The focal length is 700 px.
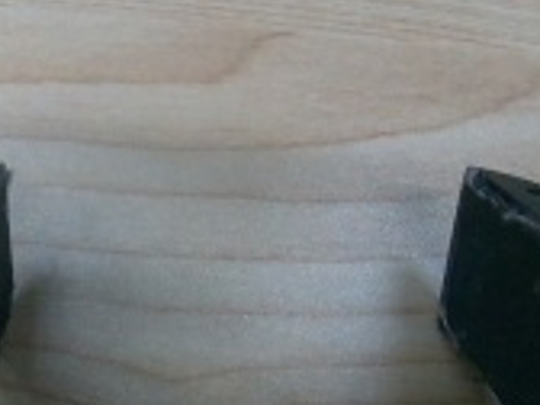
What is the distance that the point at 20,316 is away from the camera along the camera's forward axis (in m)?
0.10

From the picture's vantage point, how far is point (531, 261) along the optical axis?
79mm

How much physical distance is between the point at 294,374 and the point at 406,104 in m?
0.05

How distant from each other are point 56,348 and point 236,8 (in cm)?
7.3

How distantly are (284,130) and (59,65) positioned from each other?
0.04m

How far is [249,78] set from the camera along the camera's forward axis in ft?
0.41

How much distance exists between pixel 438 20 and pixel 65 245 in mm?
82

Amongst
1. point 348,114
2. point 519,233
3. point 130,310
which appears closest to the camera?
point 519,233

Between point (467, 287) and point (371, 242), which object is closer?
point (467, 287)

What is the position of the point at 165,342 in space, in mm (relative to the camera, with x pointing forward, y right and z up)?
(102, -15, -20)

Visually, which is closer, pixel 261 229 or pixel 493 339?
pixel 493 339

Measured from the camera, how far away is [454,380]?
4.15 inches

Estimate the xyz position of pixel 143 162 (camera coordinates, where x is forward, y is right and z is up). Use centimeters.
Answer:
(11.5, -2.1, 0.7)

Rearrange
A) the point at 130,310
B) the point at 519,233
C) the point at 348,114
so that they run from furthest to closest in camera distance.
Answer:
the point at 348,114 → the point at 130,310 → the point at 519,233

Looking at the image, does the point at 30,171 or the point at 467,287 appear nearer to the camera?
the point at 467,287

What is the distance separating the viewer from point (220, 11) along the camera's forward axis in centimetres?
13.3

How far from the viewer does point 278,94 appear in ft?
0.41

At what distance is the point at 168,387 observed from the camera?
0.10m

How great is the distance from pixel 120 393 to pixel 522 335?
52 mm

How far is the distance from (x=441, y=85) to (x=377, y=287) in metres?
0.04

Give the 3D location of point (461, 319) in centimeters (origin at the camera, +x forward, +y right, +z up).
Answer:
(10.2, 2.6, -1.6)

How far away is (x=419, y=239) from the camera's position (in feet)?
0.38

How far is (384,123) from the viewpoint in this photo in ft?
0.41
